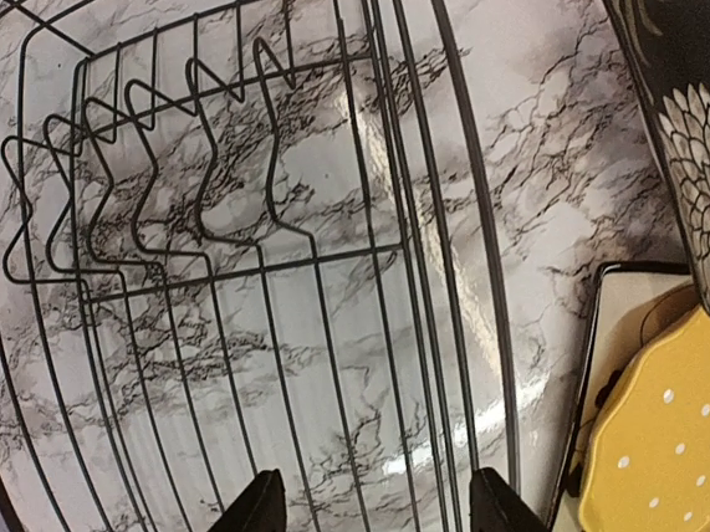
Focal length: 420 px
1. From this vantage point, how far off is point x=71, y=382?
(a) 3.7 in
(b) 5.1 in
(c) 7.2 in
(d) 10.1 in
(d) 10.1 in
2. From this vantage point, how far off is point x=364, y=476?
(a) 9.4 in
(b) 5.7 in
(a) 9.4 in
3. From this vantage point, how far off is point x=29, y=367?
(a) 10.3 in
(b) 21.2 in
(a) 10.3 in
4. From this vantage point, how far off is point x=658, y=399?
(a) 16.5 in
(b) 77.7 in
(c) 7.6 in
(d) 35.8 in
(c) 7.6 in
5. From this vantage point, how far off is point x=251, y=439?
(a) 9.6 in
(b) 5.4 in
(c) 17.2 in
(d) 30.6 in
(a) 9.6 in
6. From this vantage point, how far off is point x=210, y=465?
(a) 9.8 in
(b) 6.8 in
(a) 9.8 in
